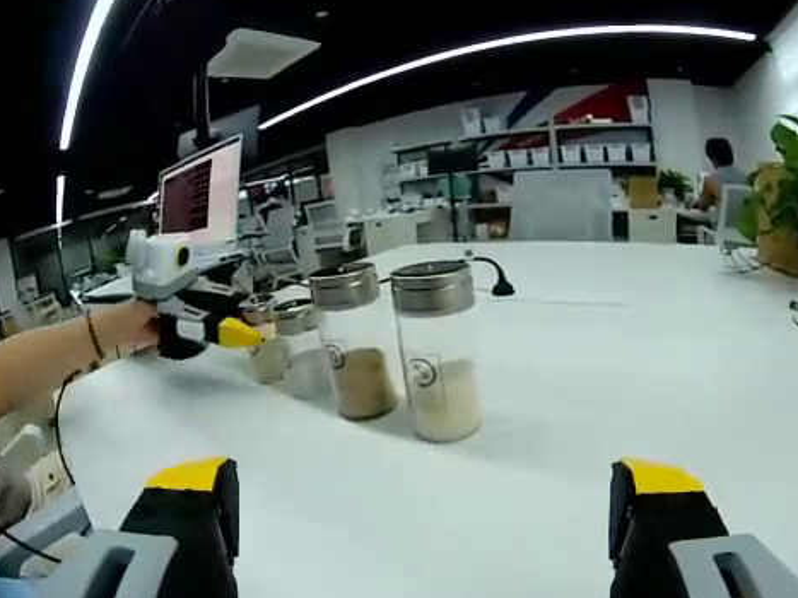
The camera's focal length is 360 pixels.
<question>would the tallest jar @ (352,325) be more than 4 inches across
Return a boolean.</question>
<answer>false</answer>
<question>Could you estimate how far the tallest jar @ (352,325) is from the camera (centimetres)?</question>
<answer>approximately 26.4 centimetres</answer>
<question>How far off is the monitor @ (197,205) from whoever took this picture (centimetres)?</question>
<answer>approximately 65.9 centimetres</answer>
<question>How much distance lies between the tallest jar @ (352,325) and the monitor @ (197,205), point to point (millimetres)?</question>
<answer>approximately 642 millimetres</answer>
